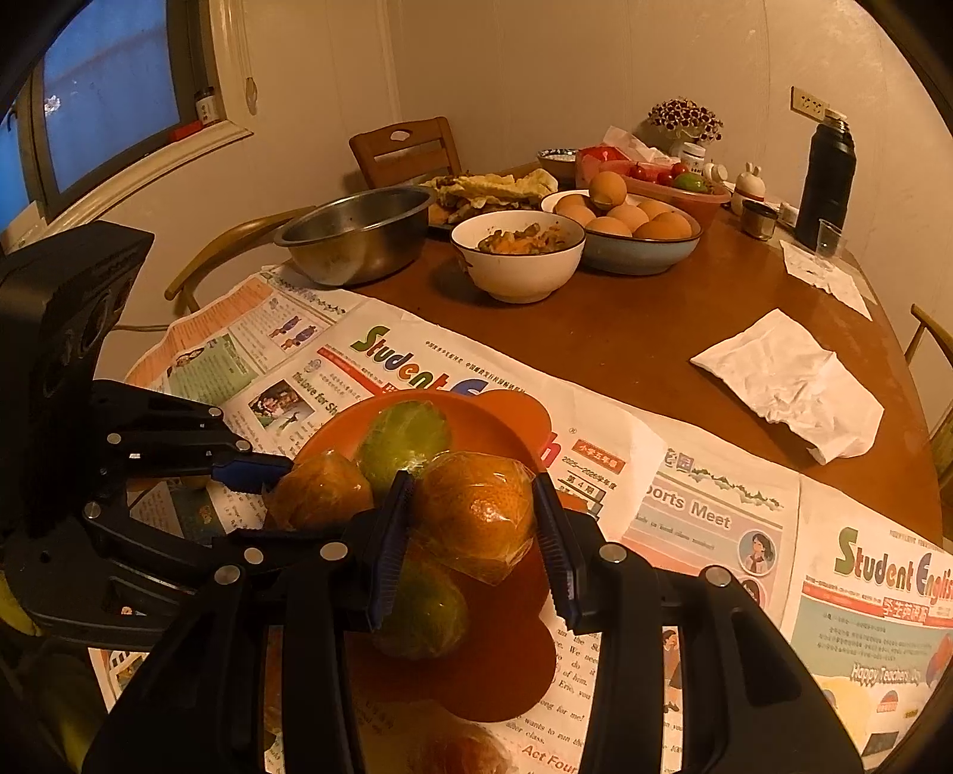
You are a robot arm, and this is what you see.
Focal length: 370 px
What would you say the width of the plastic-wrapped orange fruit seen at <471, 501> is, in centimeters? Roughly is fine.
4
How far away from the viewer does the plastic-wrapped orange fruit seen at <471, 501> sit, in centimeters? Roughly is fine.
10
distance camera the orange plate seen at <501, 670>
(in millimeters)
100
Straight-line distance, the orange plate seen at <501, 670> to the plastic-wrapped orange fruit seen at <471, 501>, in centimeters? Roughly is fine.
7
